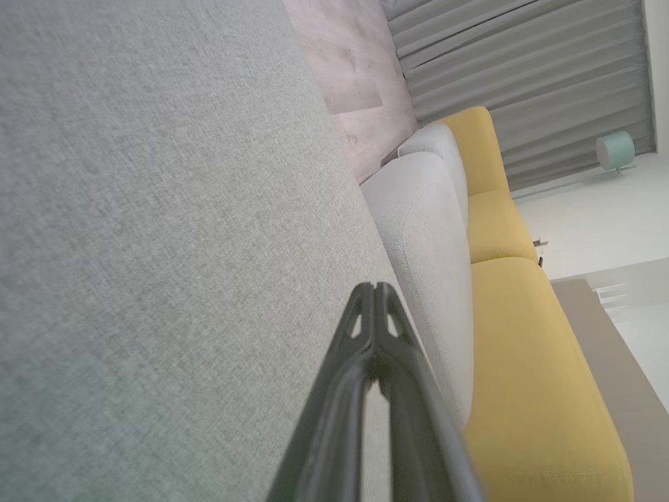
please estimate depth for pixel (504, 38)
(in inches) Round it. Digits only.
115
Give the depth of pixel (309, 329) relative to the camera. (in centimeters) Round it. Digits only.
21
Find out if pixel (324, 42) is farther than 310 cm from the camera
no
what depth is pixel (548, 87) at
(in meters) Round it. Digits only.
2.95
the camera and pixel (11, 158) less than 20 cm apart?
yes
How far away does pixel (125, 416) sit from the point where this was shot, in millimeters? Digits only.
113
